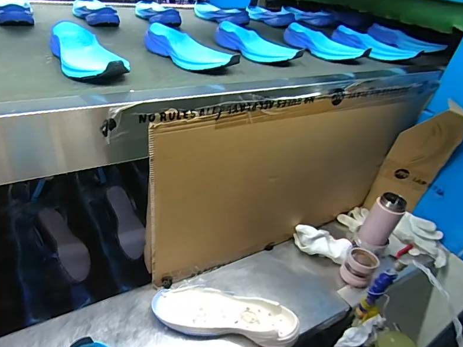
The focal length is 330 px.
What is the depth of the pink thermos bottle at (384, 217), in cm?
80.9
